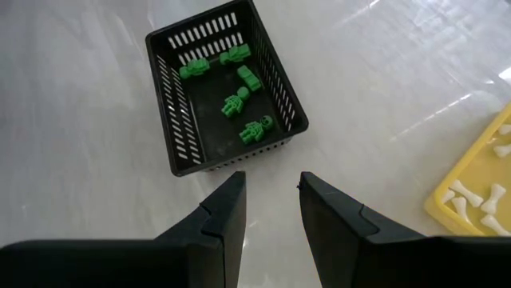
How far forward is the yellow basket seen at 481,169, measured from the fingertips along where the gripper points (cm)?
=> About 9.6 cm.
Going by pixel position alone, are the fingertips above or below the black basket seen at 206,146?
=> Below.
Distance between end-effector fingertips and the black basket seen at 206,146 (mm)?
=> About 163 mm.
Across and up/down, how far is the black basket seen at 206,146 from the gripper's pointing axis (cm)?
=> Left: 5.8 cm, down: 4.0 cm.
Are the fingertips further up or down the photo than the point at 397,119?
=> Down.
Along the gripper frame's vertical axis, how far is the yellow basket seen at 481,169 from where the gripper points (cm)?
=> Down: 4.0 cm.
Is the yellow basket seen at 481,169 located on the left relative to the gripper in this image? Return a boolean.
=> False
